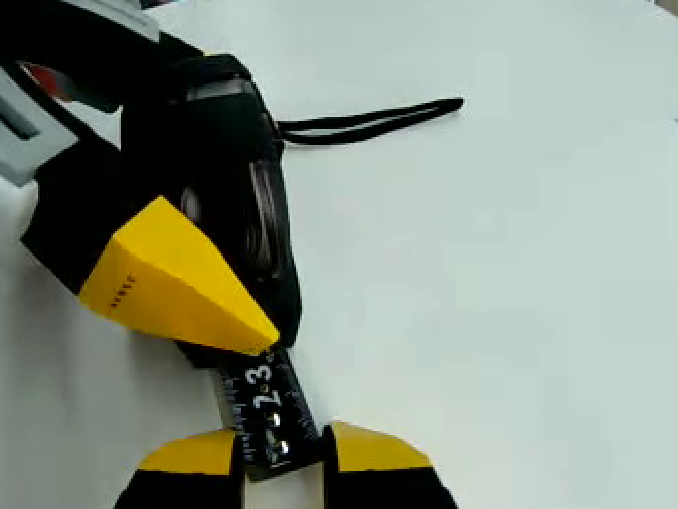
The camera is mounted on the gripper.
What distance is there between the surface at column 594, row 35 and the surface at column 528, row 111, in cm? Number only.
26.9

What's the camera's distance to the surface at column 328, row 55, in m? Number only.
0.303

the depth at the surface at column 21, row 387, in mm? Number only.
127

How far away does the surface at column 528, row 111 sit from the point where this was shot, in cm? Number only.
25.3

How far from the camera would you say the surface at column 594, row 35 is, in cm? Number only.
38.3

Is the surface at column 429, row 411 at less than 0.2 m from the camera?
yes

